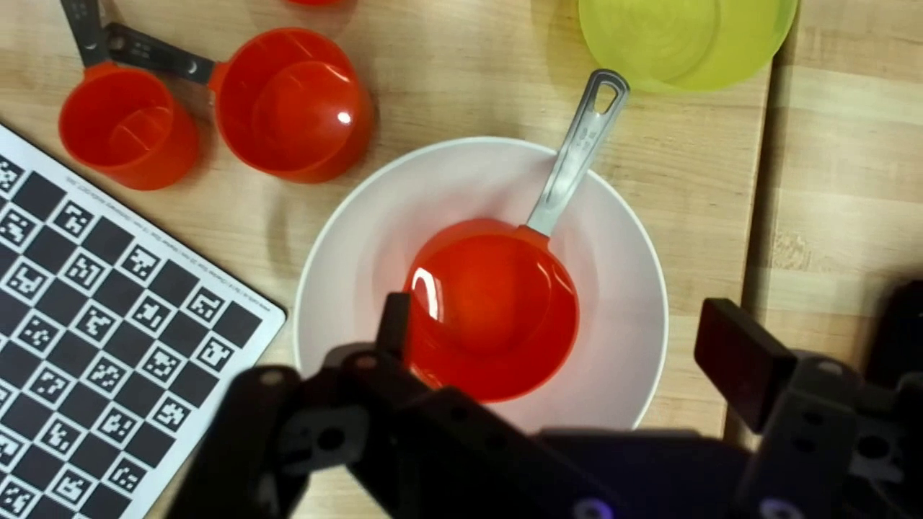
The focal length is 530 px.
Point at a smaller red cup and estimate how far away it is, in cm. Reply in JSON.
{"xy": [130, 130], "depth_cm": 28.5}
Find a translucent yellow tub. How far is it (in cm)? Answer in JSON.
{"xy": [678, 36], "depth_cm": 32.8}
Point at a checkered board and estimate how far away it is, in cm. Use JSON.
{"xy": [109, 360], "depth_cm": 29.1}
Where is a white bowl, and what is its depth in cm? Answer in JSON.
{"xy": [624, 288], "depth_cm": 26.9}
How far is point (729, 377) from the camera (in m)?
0.142
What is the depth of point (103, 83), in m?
0.259
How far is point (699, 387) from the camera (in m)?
0.344
